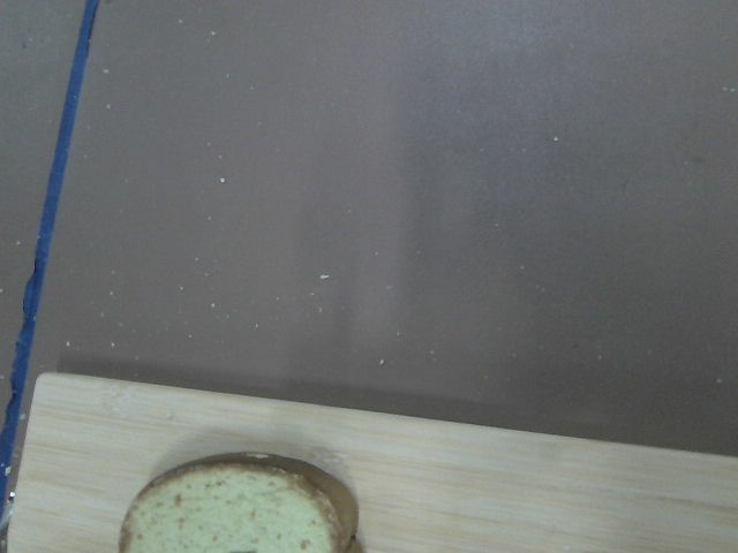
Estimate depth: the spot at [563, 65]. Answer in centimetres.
Approx. 26.2 centimetres.
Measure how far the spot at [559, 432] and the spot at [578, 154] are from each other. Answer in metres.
Approx. 0.129 metres.
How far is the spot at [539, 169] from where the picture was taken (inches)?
Approx. 10.1 inches.
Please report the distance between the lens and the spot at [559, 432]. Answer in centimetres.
Approx. 23.5 centimetres.
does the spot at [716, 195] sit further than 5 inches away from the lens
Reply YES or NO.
YES.
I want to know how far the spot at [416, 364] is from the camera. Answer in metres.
Approx. 0.254 metres.
